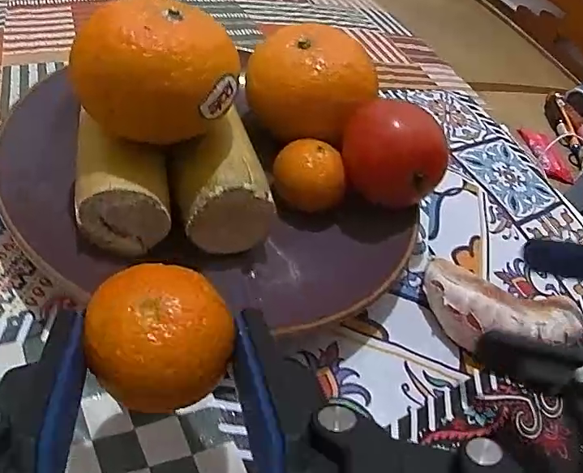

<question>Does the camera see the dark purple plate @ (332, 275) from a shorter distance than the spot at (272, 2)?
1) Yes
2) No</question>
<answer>1) Yes</answer>
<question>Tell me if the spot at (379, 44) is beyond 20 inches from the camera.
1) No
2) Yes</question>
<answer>2) Yes</answer>
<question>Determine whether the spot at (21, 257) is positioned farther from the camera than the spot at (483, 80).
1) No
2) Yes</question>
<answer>1) No</answer>
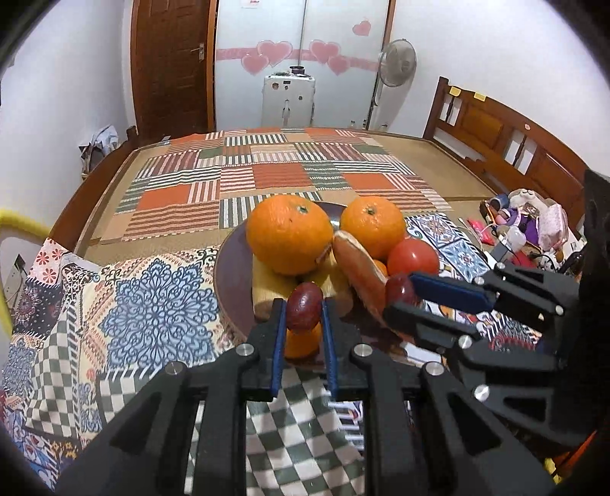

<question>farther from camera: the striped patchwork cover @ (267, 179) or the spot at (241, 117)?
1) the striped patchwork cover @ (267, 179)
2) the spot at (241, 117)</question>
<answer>2) the spot at (241, 117)</answer>
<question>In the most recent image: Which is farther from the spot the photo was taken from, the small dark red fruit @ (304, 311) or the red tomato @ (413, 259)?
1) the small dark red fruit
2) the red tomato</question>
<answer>2) the red tomato</answer>
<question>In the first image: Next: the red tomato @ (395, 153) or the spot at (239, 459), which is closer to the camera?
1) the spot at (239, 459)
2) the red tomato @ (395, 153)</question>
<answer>1) the spot at (239, 459)</answer>
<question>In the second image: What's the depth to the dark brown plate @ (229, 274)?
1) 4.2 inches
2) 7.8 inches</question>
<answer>2) 7.8 inches</answer>
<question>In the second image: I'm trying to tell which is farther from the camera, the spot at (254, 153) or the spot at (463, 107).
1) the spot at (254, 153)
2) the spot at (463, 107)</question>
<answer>2) the spot at (463, 107)</answer>
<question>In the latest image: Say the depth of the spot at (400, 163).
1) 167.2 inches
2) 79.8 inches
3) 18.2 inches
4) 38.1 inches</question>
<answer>4) 38.1 inches</answer>
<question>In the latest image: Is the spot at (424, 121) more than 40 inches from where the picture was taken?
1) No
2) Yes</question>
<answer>2) Yes</answer>
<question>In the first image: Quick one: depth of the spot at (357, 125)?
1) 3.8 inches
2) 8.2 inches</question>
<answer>2) 8.2 inches</answer>
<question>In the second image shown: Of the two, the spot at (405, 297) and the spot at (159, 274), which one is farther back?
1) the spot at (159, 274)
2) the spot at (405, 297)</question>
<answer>1) the spot at (159, 274)</answer>
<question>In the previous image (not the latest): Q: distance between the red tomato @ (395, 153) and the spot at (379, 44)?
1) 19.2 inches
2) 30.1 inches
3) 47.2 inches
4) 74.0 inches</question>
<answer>2) 30.1 inches</answer>
